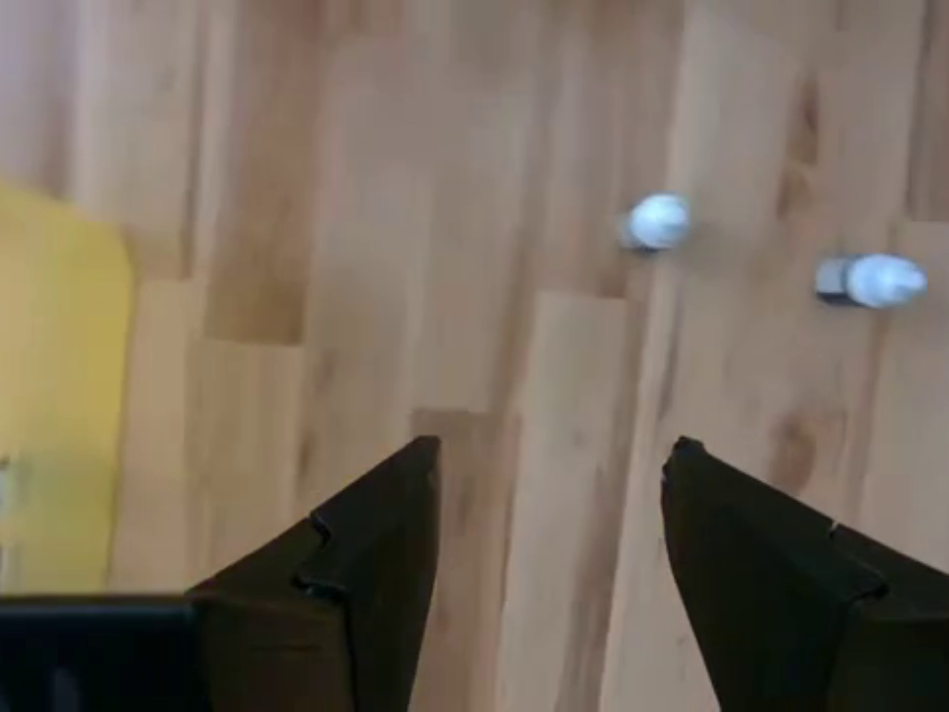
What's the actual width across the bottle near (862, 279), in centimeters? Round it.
around 2 cm
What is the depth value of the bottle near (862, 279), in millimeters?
around 218 mm
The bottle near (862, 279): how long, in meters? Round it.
around 0.04 m
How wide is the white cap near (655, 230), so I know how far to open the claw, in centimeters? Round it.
around 2 cm
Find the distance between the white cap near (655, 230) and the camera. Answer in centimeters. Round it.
around 21 cm
